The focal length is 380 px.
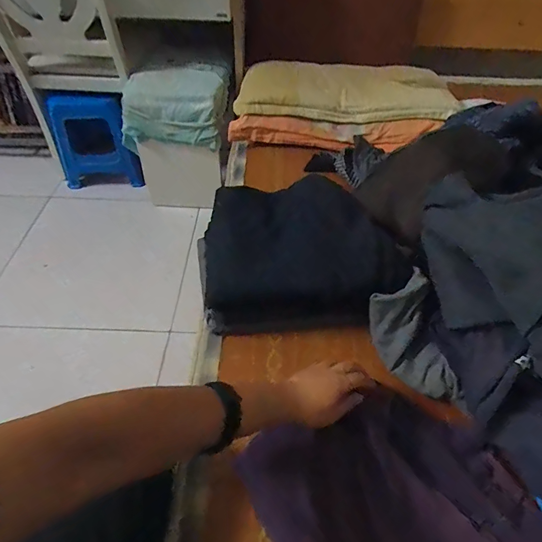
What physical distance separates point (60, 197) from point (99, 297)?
0.435 meters

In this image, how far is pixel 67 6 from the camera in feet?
3.602

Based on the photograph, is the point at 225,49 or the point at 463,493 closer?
the point at 463,493

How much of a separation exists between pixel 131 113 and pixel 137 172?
1.013 ft

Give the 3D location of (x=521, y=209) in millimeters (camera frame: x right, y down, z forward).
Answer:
(404, -100, 609)

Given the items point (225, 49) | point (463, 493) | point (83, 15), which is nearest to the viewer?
point (463, 493)

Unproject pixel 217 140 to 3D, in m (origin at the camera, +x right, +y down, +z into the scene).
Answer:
(-0.181, -0.439, 1.272)

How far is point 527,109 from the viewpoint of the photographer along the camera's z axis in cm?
89.6

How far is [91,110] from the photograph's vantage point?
1.449 meters

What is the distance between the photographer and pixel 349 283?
709 mm

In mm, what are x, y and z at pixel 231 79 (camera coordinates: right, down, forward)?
(-145, -704, 1390)

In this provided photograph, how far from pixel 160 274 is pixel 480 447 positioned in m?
1.203

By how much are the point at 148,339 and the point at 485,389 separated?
91.3 centimetres

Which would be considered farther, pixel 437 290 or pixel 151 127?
pixel 151 127

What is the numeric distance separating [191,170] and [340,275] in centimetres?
88.4

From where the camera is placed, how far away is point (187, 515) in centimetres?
55.9

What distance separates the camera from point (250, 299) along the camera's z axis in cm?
74.0

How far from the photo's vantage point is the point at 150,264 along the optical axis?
158.1 cm

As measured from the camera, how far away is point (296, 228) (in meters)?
0.754

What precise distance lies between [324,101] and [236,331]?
837 millimetres

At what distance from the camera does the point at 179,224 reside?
152.7 centimetres

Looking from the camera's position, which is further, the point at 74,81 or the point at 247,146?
the point at 74,81

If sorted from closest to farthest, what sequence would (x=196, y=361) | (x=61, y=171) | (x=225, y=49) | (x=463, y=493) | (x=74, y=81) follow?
1. (x=463, y=493)
2. (x=196, y=361)
3. (x=225, y=49)
4. (x=74, y=81)
5. (x=61, y=171)
